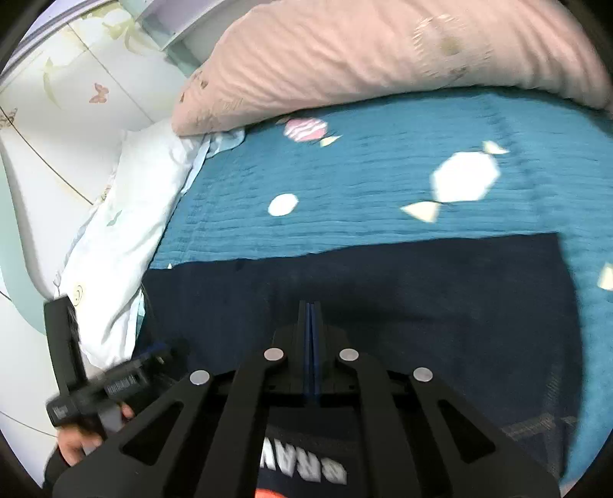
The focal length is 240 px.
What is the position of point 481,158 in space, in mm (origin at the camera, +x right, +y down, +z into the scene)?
(215, -112, 217)

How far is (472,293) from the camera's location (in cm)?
15.6

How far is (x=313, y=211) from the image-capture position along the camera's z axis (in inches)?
11.33

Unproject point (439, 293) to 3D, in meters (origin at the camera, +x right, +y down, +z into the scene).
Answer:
(0.108, 0.036, 0.168)

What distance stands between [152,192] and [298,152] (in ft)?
1.090

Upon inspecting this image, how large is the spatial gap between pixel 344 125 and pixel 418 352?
0.345 m

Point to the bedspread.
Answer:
(383, 184)

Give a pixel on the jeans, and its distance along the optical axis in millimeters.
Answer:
[421,298], 171 millimeters

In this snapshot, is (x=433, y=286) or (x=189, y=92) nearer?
(x=433, y=286)

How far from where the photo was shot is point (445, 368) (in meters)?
0.140

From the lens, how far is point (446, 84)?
0.254m

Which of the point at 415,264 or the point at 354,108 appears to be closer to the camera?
the point at 415,264

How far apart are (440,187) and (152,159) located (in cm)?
59.2

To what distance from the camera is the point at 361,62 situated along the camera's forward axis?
26.2 cm

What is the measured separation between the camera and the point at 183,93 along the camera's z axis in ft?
1.266

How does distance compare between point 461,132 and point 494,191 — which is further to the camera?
point 461,132

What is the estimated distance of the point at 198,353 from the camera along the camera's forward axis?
19.7 cm

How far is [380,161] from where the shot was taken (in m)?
0.282

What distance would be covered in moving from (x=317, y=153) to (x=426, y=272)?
0.806 feet
